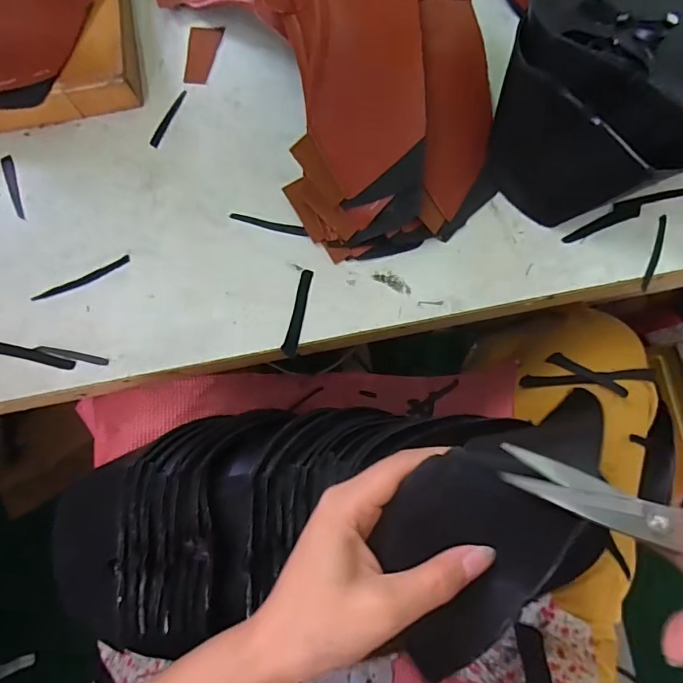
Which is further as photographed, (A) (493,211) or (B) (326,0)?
(A) (493,211)

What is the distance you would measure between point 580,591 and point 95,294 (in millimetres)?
432

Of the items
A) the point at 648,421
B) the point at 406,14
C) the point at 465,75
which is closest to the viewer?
the point at 406,14

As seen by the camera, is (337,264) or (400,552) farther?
(337,264)

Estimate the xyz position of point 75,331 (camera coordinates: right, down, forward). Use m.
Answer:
(-0.189, -0.007, 0.345)

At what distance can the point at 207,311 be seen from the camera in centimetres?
34.8

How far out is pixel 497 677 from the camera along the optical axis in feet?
1.23

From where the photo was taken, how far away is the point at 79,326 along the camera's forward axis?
34.6 centimetres

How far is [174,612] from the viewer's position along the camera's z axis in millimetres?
301

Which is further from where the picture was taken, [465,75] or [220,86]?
[220,86]

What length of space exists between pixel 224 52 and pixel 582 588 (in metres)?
0.51

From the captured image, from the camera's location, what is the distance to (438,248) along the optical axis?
0.35 m

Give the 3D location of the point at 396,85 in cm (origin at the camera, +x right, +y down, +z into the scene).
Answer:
(3.4, -16.0, 30.3)

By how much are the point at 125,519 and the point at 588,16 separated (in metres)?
0.50

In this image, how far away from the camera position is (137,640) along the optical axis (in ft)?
0.97

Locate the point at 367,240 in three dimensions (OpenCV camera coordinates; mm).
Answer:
(18, -72, 348)

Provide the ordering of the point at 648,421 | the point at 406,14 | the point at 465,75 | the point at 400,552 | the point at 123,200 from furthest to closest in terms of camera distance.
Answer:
the point at 648,421
the point at 123,200
the point at 465,75
the point at 406,14
the point at 400,552

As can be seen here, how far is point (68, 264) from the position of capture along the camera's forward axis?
0.36 m

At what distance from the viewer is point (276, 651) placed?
212mm

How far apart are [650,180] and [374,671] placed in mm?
381

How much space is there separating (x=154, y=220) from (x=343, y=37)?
0.602ft

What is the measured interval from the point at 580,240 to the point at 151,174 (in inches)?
12.85

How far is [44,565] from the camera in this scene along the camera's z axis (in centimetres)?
118.2
